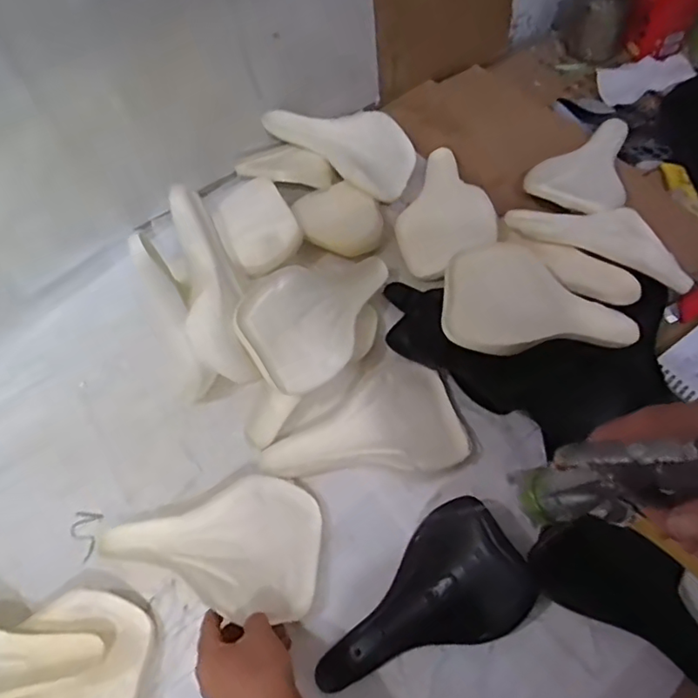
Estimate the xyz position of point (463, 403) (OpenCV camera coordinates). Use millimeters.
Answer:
(133, 62, 667)

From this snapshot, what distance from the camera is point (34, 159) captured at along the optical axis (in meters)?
0.666

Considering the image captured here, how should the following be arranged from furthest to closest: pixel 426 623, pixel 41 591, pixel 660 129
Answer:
pixel 660 129 > pixel 41 591 > pixel 426 623

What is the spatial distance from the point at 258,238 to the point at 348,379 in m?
0.235

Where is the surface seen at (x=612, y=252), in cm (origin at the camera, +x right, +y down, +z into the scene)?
(31.2, -11.5, 67.0)

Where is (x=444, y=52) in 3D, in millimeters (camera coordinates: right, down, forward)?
(206, -642, 1205)

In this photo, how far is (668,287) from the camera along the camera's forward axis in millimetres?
655

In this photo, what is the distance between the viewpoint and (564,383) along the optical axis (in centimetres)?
62.3

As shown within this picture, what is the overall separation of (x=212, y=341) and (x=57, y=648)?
1.036ft

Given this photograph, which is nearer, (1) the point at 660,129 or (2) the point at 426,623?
(2) the point at 426,623

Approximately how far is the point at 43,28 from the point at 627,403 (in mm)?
734

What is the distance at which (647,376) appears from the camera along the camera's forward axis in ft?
2.096

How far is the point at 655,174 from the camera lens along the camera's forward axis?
845 millimetres

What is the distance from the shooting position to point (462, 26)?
3.677 ft

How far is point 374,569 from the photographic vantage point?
59.3 centimetres

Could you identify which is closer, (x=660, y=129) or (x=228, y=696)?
(x=228, y=696)

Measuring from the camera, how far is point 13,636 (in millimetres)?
558

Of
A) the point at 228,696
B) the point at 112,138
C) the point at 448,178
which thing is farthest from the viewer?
the point at 448,178

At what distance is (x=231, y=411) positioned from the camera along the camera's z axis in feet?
2.248

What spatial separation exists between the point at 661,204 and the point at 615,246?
195 mm

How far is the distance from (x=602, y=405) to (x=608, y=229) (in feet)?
0.752

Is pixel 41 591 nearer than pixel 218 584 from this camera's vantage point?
No

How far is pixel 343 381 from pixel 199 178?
14.34 inches
